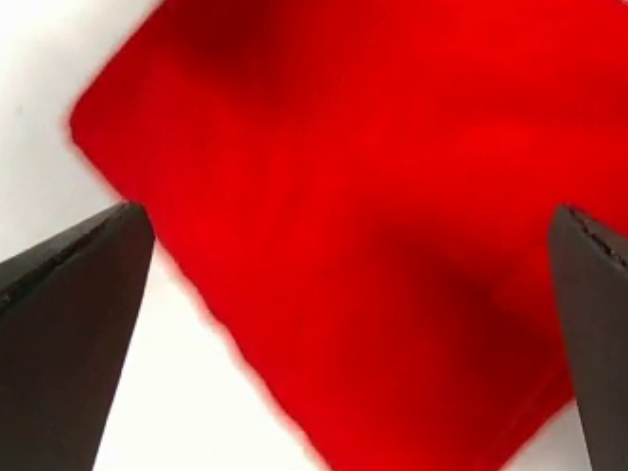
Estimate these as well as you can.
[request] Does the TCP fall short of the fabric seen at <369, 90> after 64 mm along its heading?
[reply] Yes
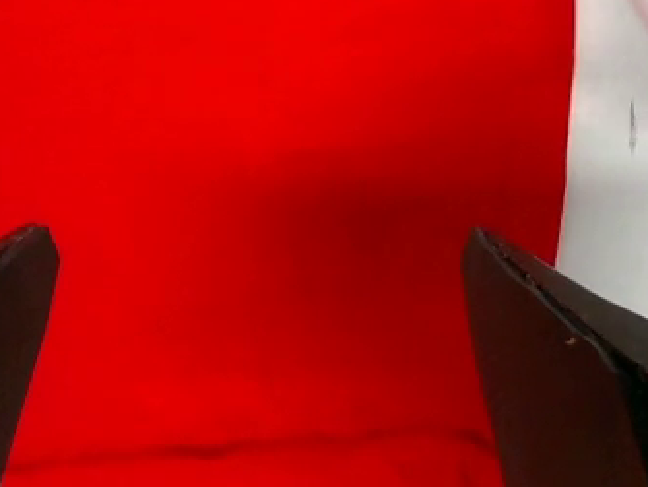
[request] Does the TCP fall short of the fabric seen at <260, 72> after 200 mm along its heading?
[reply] No
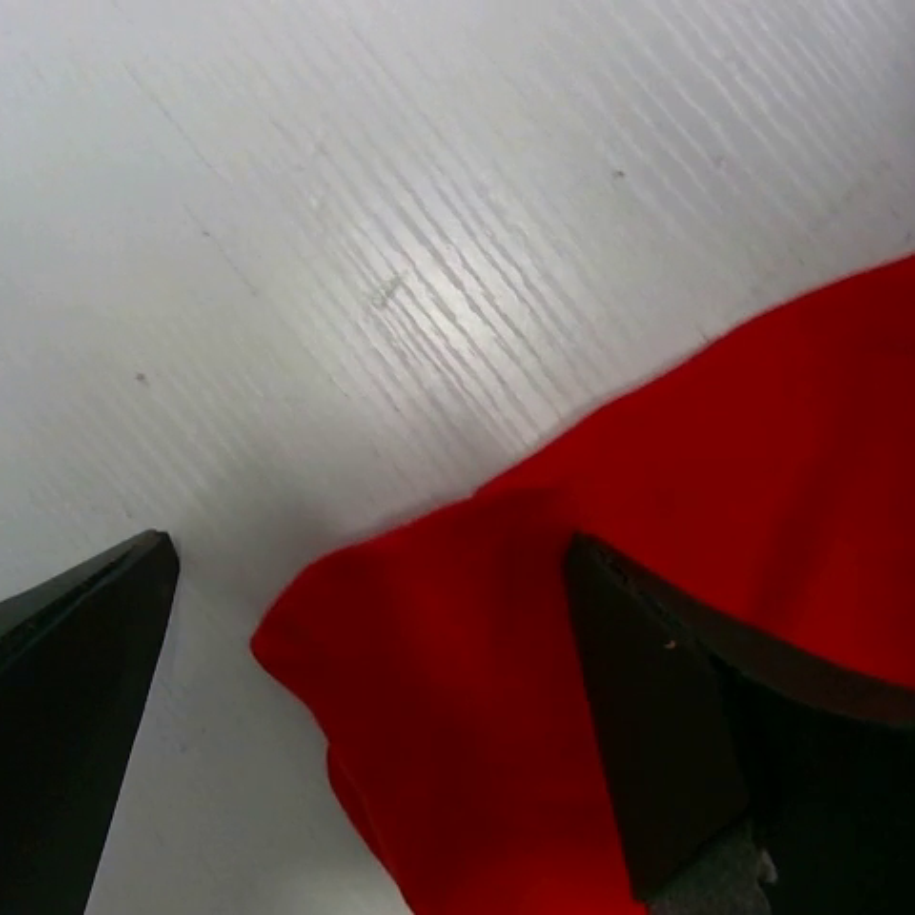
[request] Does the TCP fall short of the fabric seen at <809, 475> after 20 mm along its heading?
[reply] No
